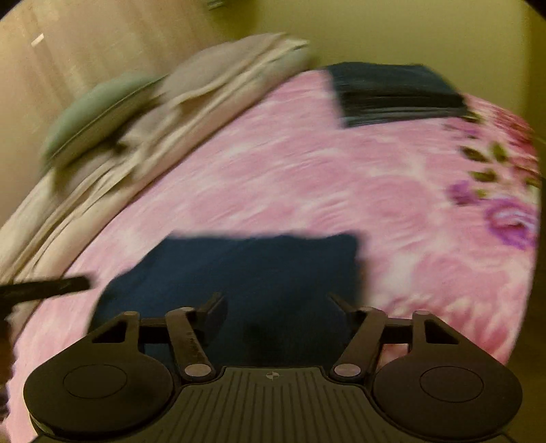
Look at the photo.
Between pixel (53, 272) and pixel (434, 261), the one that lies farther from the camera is pixel (53, 272).
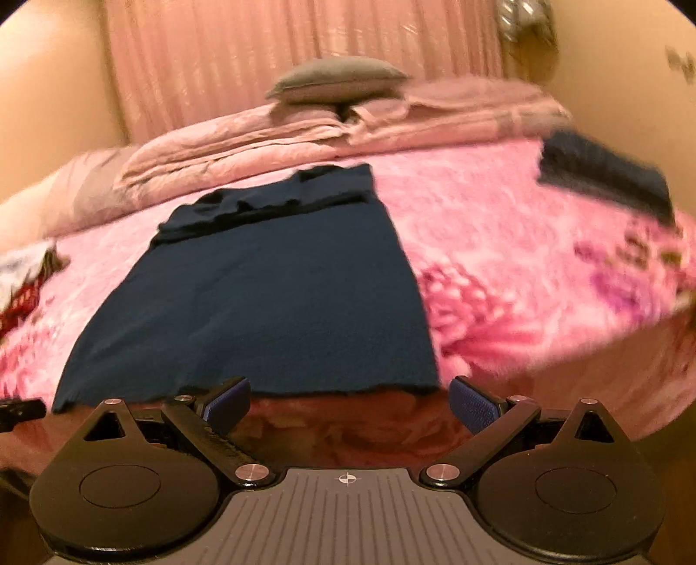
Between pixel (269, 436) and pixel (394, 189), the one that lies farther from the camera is pixel (394, 189).
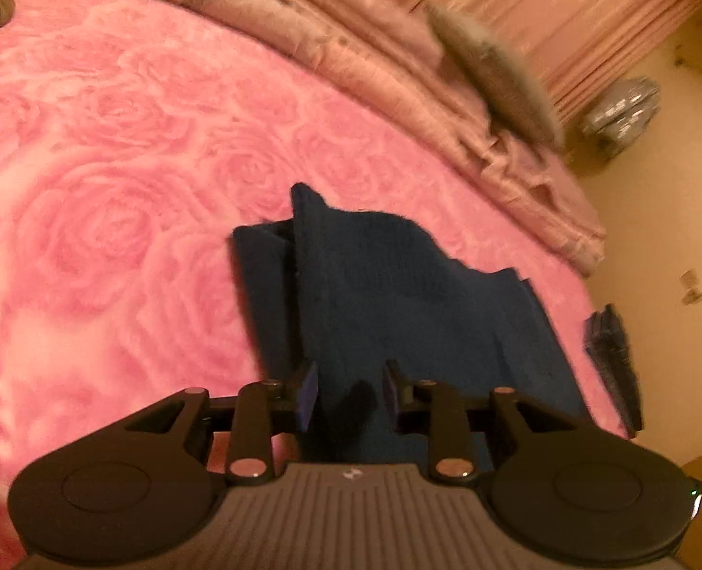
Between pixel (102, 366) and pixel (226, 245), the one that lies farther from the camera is pixel (226, 245).
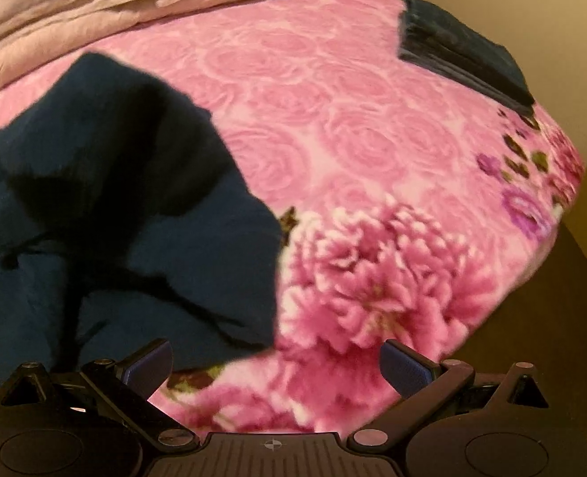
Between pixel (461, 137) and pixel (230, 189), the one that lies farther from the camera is pixel (461, 137).
